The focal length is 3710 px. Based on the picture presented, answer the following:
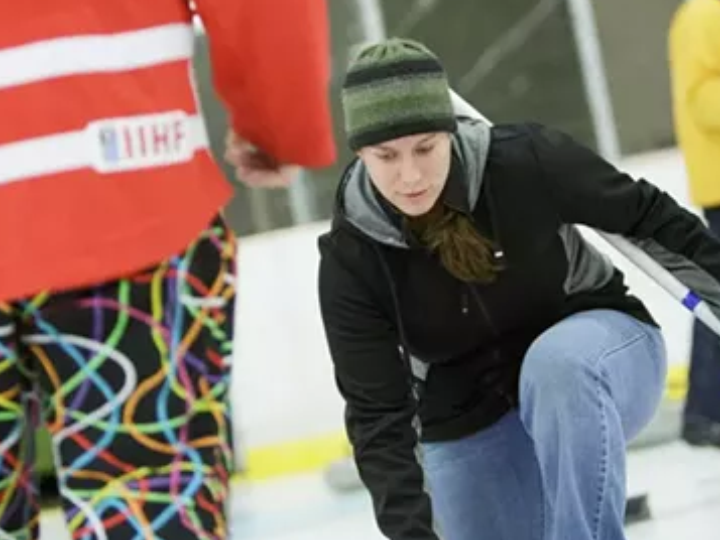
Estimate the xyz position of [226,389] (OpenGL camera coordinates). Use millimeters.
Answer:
(-101, -91, -2818)

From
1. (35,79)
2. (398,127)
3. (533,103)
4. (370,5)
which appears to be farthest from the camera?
(533,103)

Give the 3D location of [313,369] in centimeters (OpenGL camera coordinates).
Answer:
(-19, -41, -1523)

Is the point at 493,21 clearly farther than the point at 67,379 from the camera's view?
Yes

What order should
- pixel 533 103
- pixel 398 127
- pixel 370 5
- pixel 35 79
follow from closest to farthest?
pixel 35 79 → pixel 398 127 → pixel 370 5 → pixel 533 103

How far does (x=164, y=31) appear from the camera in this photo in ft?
9.11

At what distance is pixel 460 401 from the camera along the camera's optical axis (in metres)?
5.18

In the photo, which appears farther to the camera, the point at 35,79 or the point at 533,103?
the point at 533,103

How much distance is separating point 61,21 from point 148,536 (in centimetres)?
38

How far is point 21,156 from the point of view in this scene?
2.65m

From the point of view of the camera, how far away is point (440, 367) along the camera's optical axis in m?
5.19

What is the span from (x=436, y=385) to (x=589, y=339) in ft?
1.53

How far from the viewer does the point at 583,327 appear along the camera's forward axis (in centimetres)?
485

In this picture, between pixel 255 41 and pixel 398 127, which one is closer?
pixel 255 41

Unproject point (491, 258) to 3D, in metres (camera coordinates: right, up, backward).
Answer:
(0.17, 0.01, -4.72)

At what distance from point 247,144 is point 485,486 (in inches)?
89.4

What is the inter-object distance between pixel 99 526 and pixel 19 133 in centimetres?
29

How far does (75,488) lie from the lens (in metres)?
2.70

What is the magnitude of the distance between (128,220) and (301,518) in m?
8.32

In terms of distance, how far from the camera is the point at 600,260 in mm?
5162

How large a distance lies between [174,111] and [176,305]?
0.51ft

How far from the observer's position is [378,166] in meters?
4.53

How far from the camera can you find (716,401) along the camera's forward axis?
32.9 ft
